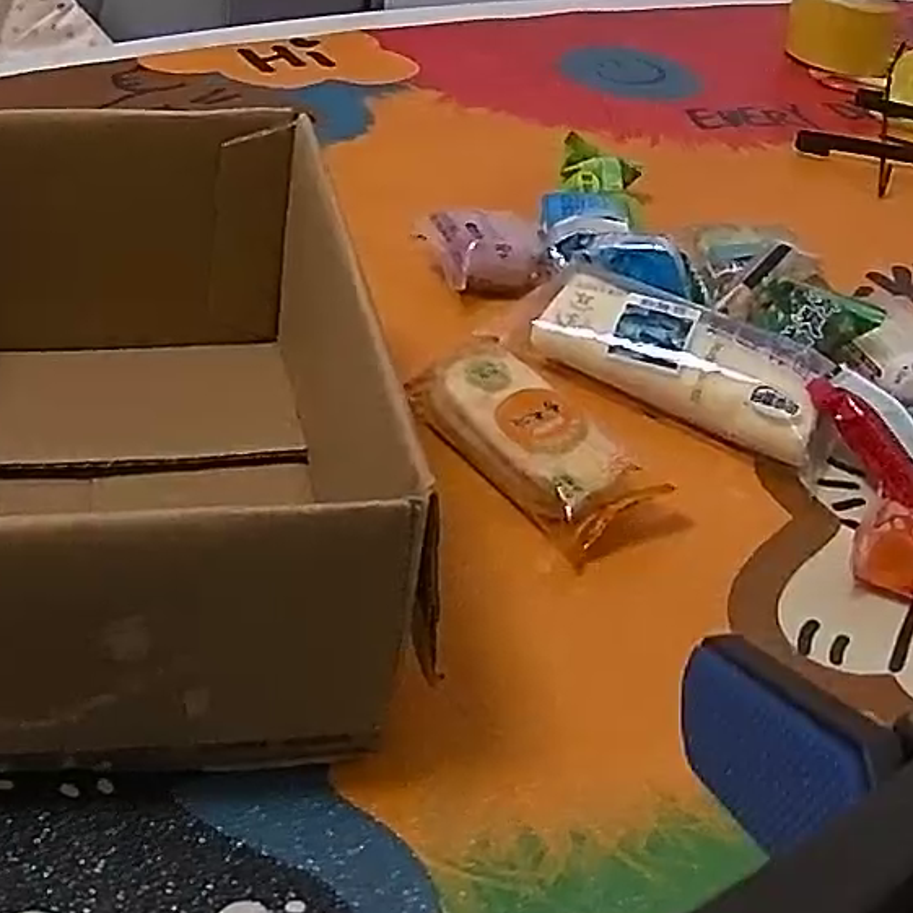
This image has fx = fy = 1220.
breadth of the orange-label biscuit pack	0.039 metres
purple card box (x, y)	Purple card box not found
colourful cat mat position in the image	<546, 734>
